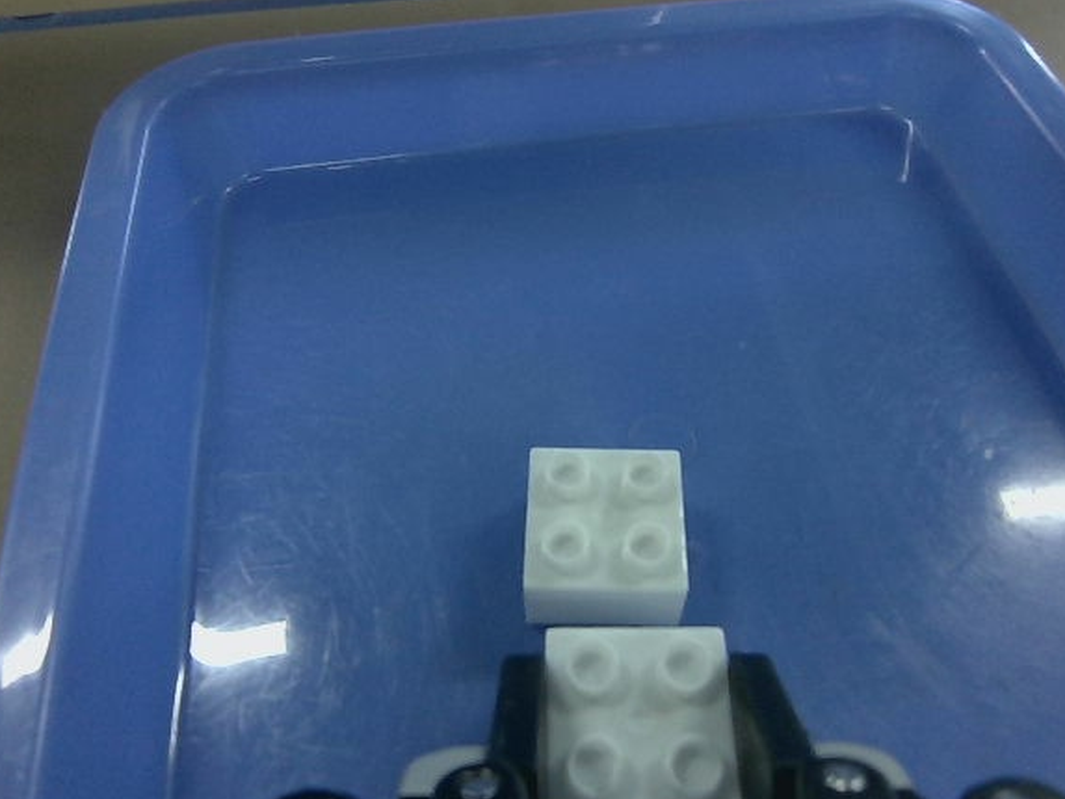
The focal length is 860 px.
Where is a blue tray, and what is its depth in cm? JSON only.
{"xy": [815, 244], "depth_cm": 24.7}
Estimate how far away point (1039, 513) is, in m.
0.198
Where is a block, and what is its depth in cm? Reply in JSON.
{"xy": [603, 541], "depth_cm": 17.3}
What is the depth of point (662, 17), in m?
0.260
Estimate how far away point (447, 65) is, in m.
0.253
